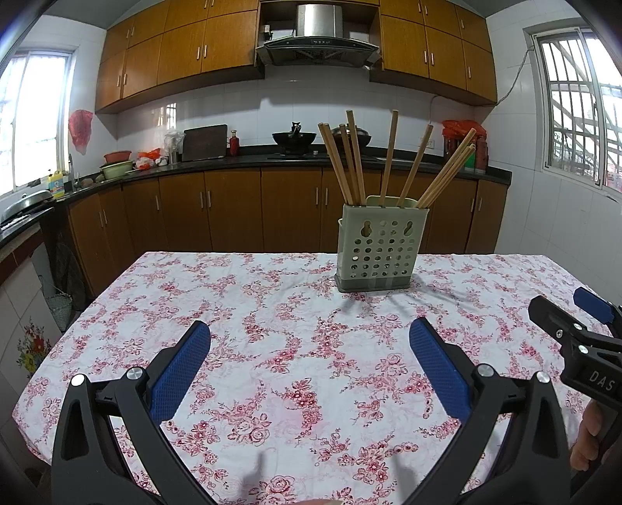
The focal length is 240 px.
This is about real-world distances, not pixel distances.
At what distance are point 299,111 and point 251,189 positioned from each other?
865 millimetres

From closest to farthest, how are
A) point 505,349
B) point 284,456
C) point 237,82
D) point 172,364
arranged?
point 172,364
point 284,456
point 505,349
point 237,82

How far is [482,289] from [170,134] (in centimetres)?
230.2

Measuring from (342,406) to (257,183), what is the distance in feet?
4.642

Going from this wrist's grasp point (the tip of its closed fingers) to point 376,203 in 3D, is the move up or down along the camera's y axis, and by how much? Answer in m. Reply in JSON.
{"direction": "up", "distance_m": 0.116}

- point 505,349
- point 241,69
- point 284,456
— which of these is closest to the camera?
point 284,456

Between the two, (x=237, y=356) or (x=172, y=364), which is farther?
(x=237, y=356)

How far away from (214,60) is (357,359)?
1.937 metres

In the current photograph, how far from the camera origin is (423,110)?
67.56 inches

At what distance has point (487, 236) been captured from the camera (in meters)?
1.613

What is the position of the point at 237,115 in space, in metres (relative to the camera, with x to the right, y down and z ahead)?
(-0.619, -1.164, 1.735)

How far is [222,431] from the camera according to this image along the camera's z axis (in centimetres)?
16.3

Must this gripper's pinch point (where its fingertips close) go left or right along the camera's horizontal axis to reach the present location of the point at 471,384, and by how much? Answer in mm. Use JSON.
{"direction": "right", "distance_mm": 54}

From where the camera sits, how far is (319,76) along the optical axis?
1.613 metres

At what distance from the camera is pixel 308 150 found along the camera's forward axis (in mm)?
1611

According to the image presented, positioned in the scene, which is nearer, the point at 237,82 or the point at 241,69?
the point at 241,69

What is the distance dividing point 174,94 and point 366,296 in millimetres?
2377

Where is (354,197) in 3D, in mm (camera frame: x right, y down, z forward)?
(60, -74, 314)

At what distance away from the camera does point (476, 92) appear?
4.225ft

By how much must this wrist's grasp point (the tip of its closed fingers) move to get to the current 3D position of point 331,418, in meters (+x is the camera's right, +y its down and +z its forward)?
(0.020, 0.121, 0.055)

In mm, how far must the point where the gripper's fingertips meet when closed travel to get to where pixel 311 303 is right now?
229

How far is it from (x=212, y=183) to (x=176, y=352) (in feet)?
5.050

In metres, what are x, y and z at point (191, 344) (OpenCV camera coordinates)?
(-0.052, 0.040, 0.090)

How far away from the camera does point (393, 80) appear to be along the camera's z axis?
151.2 cm

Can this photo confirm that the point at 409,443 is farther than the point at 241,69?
No

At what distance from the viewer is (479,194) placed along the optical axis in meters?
1.463

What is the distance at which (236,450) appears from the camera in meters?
0.147
